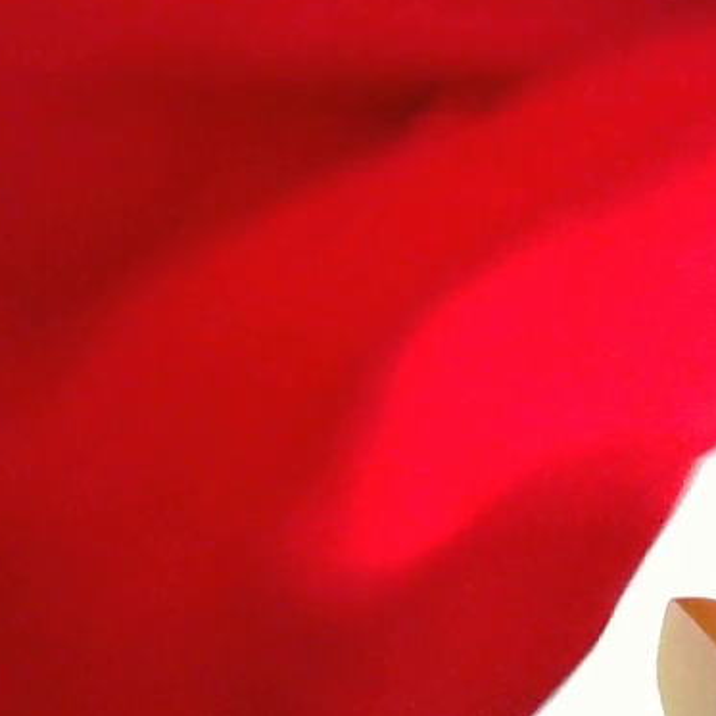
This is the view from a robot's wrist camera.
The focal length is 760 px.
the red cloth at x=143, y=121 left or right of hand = Left
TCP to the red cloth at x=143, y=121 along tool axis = 2.3 centimetres
